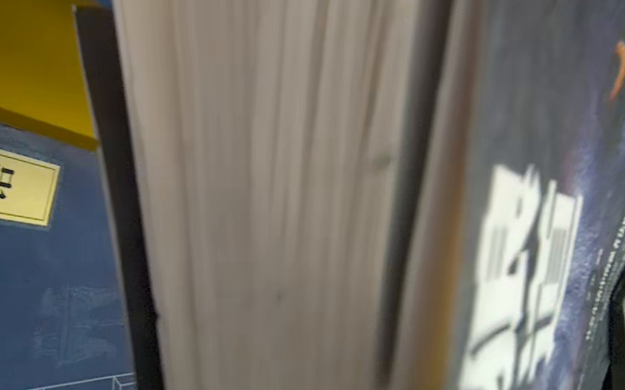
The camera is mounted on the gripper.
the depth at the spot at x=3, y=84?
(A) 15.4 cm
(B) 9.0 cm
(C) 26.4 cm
(C)
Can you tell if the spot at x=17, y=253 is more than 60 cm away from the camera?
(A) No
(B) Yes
(A)
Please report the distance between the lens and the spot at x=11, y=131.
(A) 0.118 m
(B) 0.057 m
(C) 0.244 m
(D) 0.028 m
(C)
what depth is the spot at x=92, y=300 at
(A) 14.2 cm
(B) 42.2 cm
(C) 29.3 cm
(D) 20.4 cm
(C)
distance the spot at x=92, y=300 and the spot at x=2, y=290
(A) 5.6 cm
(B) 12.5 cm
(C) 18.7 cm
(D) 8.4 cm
(A)
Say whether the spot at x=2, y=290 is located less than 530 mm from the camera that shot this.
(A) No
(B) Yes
(B)
